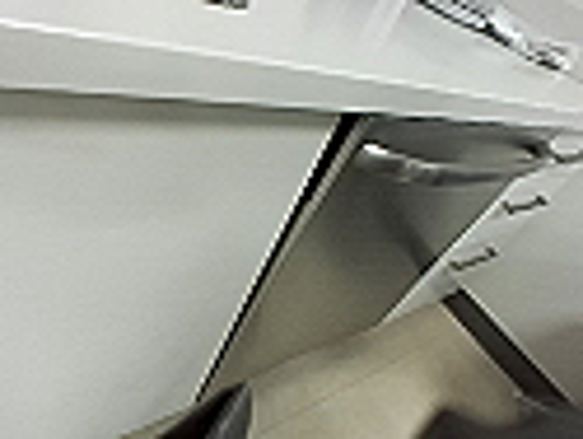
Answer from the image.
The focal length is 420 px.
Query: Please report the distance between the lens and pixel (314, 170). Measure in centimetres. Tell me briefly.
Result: The estimated depth of pixel (314, 170) from the camera is 54 centimetres.
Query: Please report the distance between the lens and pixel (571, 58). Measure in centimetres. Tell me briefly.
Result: The estimated depth of pixel (571, 58) from the camera is 118 centimetres.
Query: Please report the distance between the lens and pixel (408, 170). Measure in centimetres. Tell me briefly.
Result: The estimated depth of pixel (408, 170) from the camera is 52 centimetres.
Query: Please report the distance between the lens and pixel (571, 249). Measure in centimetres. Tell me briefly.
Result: The estimated depth of pixel (571, 249) from the camera is 127 centimetres.
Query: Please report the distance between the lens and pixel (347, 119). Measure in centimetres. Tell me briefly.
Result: The estimated depth of pixel (347, 119) from the camera is 49 centimetres.
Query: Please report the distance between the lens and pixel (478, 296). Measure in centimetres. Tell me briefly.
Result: The estimated depth of pixel (478, 296) from the camera is 151 centimetres.
